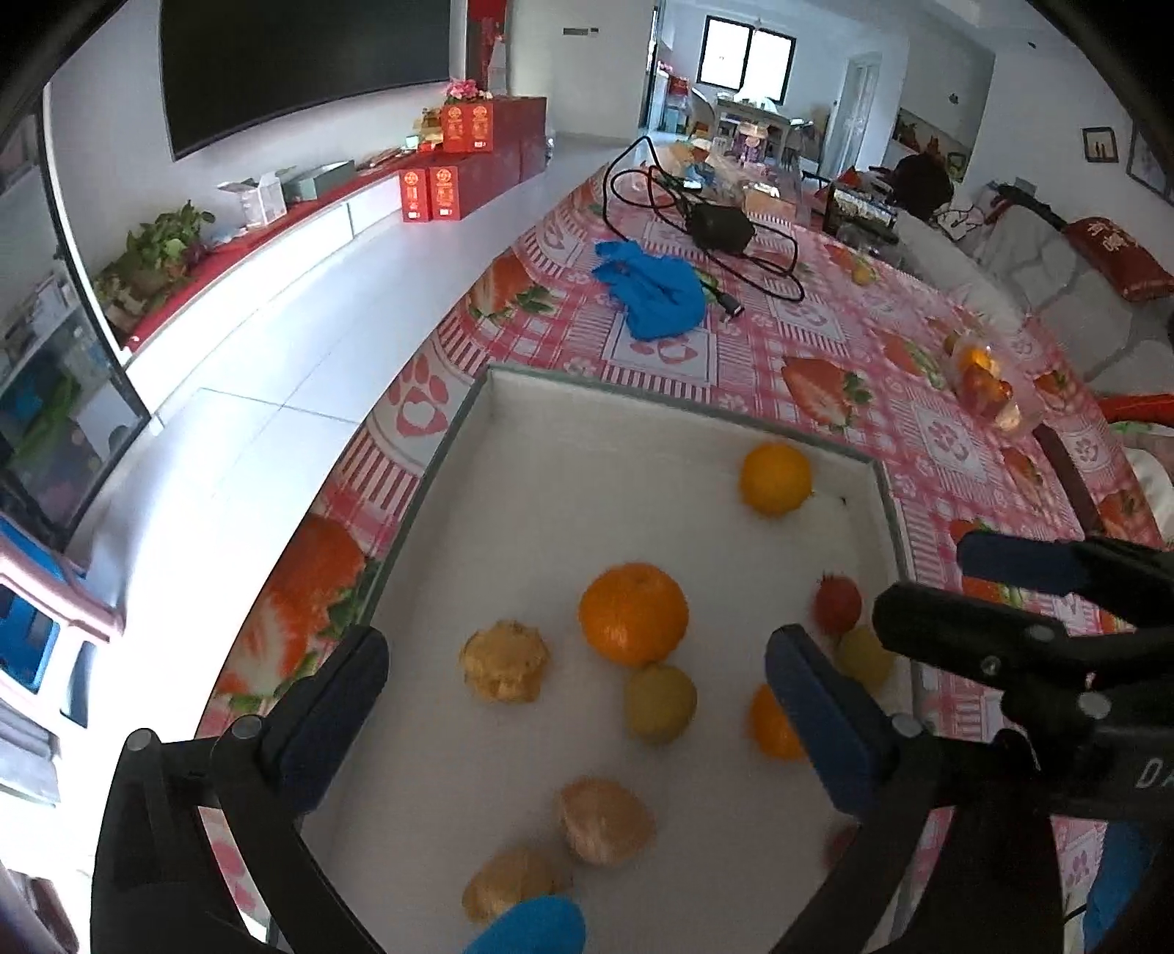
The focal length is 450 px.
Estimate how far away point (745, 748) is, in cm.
14.3
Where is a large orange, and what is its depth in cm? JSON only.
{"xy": [633, 613], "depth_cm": 14.4}
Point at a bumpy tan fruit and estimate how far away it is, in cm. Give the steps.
Position in the image: (505, 661)
Endpoints: (462, 648), (544, 675)
Size in the image = √((544 - 462)² + (675 - 648)²) = 86 px
True size ≈ 2.8 cm
Distance from the camera = focal length × true size / size in the image = 450 × 2.8 / 86 = 14.7 cm
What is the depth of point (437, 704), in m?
0.15
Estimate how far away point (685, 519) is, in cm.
20.5
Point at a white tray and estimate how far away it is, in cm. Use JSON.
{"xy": [588, 470], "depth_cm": 21.6}
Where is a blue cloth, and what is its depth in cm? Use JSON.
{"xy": [654, 290], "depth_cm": 32.1}
